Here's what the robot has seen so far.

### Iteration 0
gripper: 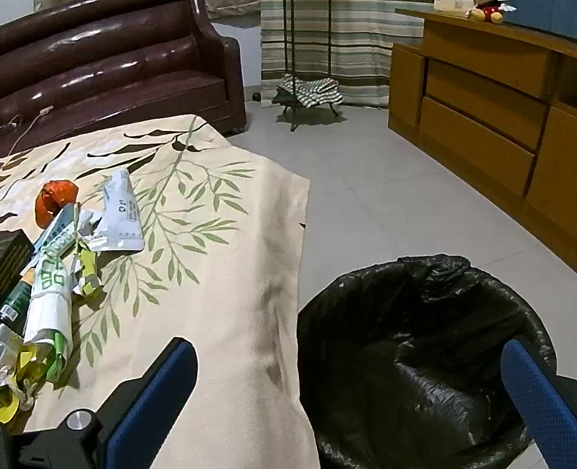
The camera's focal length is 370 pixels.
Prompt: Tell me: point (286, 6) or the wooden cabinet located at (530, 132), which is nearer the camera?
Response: The wooden cabinet located at (530, 132)

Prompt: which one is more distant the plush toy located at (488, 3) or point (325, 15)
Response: Point (325, 15)

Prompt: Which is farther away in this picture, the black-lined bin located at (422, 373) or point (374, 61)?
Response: Point (374, 61)

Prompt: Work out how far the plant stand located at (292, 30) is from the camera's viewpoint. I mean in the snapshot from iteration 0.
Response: 193.6 cm

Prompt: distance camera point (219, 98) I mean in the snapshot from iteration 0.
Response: 189.2 cm


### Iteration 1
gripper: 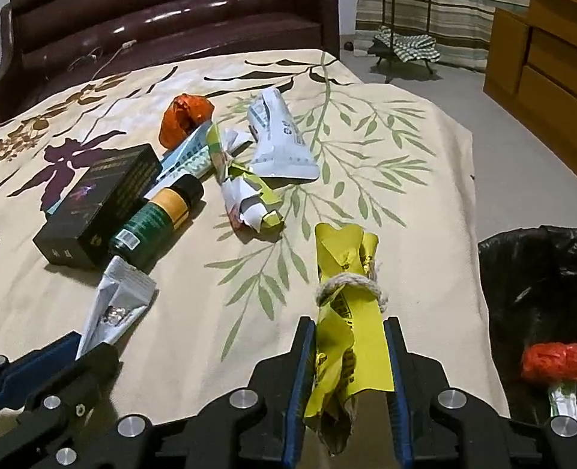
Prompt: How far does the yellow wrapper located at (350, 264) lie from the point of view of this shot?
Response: 12.8 cm


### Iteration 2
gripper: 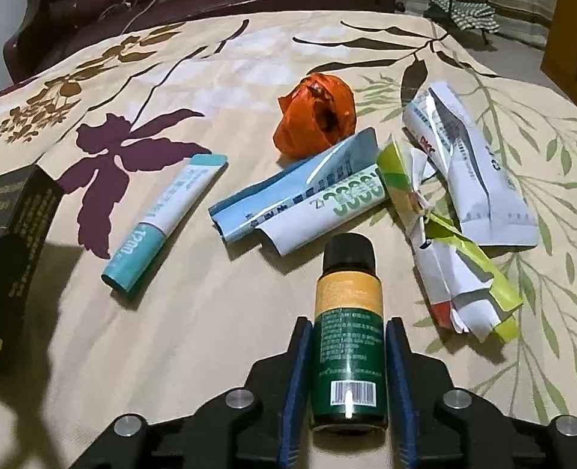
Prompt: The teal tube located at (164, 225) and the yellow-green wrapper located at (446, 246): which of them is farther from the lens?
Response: The teal tube

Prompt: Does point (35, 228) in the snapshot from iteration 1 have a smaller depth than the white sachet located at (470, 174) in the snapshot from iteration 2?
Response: No

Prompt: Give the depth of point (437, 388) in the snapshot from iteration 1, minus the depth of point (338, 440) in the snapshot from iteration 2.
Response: -2.7 cm

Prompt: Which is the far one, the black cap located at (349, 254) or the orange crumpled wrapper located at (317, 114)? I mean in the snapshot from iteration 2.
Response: The orange crumpled wrapper

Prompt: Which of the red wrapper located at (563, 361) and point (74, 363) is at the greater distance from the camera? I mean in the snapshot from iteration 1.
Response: The red wrapper located at (563, 361)

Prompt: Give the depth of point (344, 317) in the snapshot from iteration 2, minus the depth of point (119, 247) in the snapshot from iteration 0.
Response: -15.2 cm

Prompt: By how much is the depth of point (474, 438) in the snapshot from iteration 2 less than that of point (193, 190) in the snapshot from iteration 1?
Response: 16.5 cm

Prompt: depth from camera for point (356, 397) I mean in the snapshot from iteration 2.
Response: 9.3 cm

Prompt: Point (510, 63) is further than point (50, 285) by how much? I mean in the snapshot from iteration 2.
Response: 133.9 cm

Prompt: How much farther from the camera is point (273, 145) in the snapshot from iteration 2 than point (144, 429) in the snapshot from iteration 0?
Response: 13.2 cm

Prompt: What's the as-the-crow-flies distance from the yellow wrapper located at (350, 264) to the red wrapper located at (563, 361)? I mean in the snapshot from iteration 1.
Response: 32.2 cm

